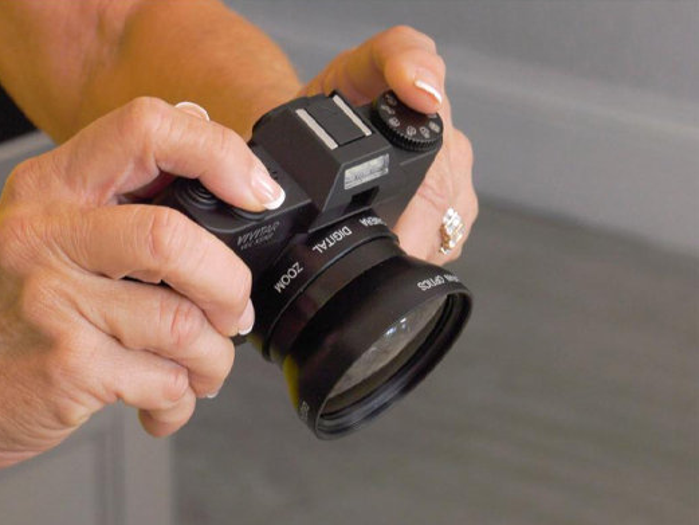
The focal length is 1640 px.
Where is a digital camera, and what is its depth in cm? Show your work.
Position in the image: (338, 258)
Edge pixels: (314, 97), (365, 424)
Size in pixels = √((365 - 314)² + (424 - 97)²) = 331 px
True size ≈ 10.8 cm
Distance = focal length × true size / size in pixels = 1640 × 10.8 / 331 = 53.5 cm
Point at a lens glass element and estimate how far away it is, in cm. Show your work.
Position in the image: (385, 356)
Edge pixels: (325, 412), (446, 297)
Size in pixels = √((446 - 325)² + (412 - 297)²) = 167 px
True size ≈ 5.9 cm
Distance = focal length × true size / size in pixels = 1640 × 5.9 / 167 = 57.9 cm
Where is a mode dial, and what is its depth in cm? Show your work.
Position in the image: (405, 124)
Edge pixels: (372, 106), (439, 140)
Size in pixels = √((439 - 372)² + (140 - 106)²) = 75 px
True size ≈ 2.5 cm
Distance = focal length × true size / size in pixels = 1640 × 2.5 / 75 = 54.7 cm
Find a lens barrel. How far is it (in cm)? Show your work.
Position in the image: (356, 321)
Edge pixels: (291, 399), (412, 259)
Size in pixels = √((412 - 291)² + (399 - 259)²) = 185 px
True size ≈ 6.0 cm
Distance = focal length × true size / size in pixels = 1640 × 6.0 / 185 = 53.2 cm
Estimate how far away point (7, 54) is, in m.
0.70
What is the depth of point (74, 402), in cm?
51.4
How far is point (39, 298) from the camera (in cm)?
49.4
